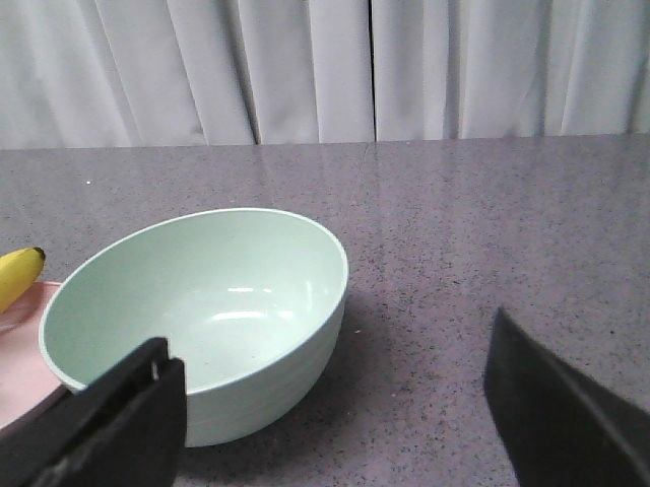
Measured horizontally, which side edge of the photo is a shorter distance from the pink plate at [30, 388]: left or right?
left

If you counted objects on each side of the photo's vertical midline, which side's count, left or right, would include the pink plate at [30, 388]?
left

